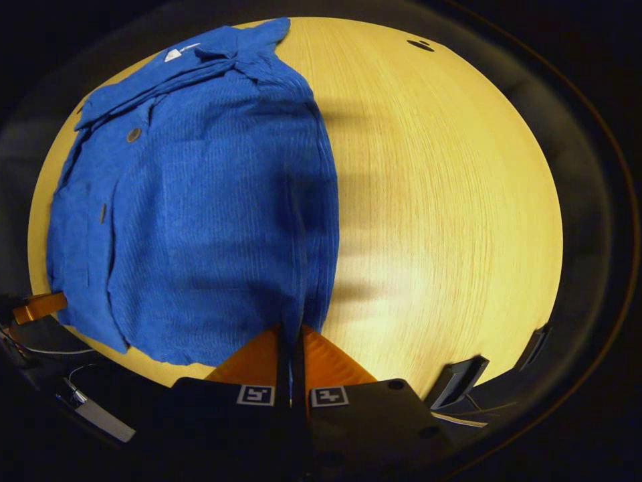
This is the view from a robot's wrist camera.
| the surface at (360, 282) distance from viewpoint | 15.5 centimeters |
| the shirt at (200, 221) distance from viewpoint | 13.0 centimeters |
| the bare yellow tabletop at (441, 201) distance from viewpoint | 16.0 centimeters |
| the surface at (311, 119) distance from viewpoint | 13.8 centimeters |
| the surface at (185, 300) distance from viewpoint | 12.7 centimeters |
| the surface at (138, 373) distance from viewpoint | 14.0 centimeters |
